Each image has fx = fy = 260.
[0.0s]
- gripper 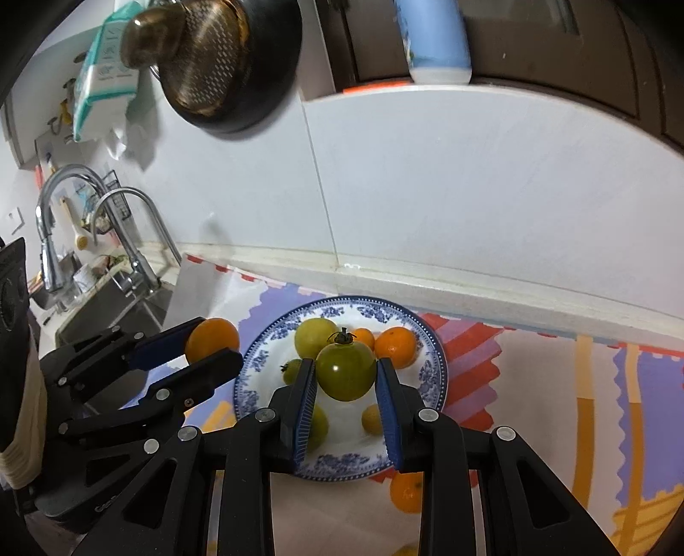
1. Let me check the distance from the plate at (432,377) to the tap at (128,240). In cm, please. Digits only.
63.9
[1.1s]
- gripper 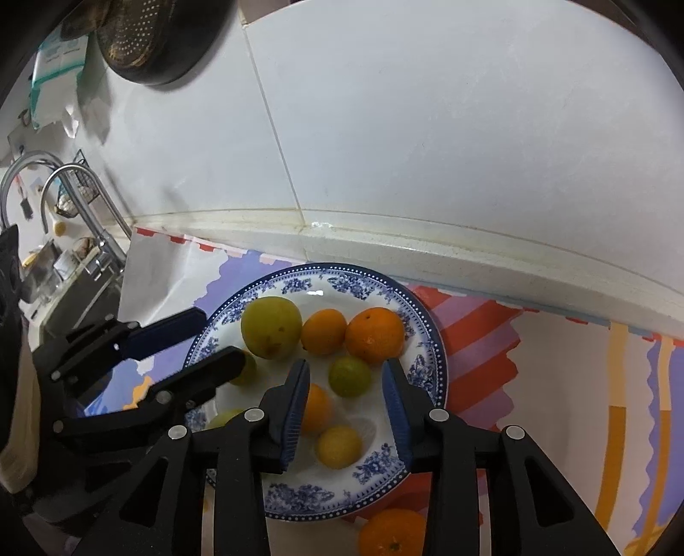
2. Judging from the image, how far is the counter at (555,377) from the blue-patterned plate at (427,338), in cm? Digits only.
11.1
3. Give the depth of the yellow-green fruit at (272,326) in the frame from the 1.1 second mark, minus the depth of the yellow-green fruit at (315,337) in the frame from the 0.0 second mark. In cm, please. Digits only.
-7.2
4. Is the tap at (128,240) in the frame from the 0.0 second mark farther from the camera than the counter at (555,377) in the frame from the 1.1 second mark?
Yes.
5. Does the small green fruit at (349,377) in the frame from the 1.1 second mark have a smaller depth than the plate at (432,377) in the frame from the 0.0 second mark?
Yes.
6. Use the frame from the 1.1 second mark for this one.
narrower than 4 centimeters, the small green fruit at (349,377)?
Yes.
